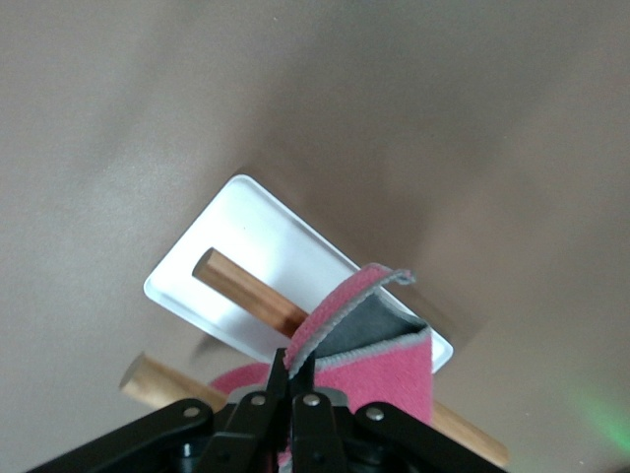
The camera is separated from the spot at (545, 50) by 10.4 inches.
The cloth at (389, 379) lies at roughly 7.5 inches from the camera.
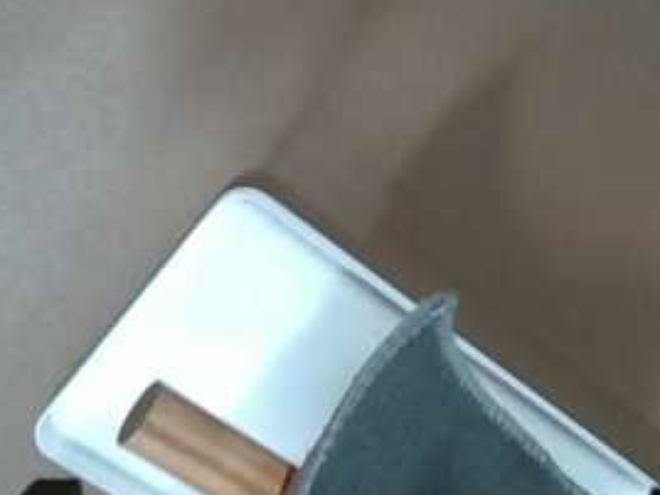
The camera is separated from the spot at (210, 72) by 10.9 inches.
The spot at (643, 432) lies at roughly 13.0 inches from the camera.
